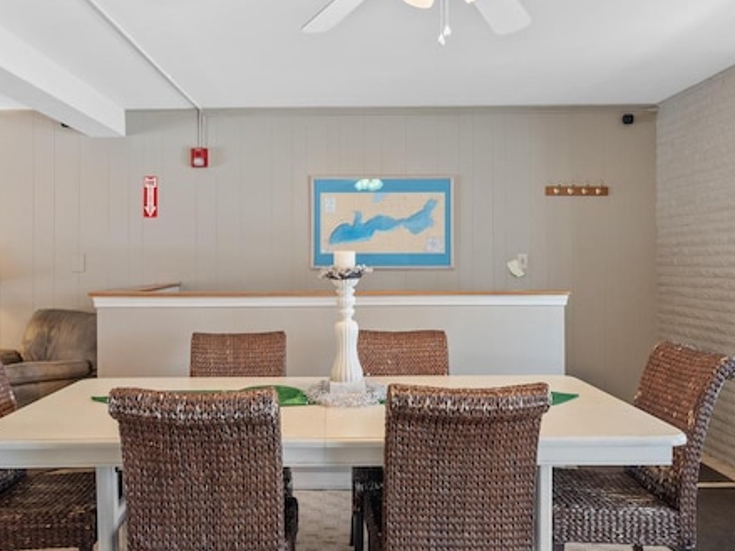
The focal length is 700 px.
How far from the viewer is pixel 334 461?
6.45ft

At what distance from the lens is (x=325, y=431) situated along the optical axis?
2.03 metres

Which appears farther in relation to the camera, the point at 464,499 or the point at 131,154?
the point at 131,154

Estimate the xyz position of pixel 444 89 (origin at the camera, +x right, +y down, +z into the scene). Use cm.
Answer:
(50, -121, 458)

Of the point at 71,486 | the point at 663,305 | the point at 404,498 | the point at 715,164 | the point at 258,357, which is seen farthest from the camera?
the point at 663,305

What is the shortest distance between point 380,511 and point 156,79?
312 centimetres

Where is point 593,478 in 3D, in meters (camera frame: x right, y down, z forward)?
(0.79, 0.71, 2.48)

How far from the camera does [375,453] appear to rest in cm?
196

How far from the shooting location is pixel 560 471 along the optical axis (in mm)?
2529

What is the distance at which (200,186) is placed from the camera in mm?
5168

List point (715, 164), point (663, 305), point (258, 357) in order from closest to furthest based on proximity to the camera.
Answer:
point (258, 357) < point (715, 164) < point (663, 305)

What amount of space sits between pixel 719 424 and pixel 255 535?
11.4ft

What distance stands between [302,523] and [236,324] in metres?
1.18

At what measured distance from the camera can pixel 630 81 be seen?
4404 millimetres

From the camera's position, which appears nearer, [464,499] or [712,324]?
[464,499]

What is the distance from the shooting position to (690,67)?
4.09 m

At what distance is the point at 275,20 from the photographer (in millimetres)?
3219

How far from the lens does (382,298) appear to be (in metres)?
3.99

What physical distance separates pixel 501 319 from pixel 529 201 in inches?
56.4

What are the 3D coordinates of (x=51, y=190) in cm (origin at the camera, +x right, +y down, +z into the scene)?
(-234, -63, 514)

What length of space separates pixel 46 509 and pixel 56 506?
32 mm

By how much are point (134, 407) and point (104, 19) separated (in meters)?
2.13

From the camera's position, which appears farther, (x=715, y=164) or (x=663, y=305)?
(x=663, y=305)
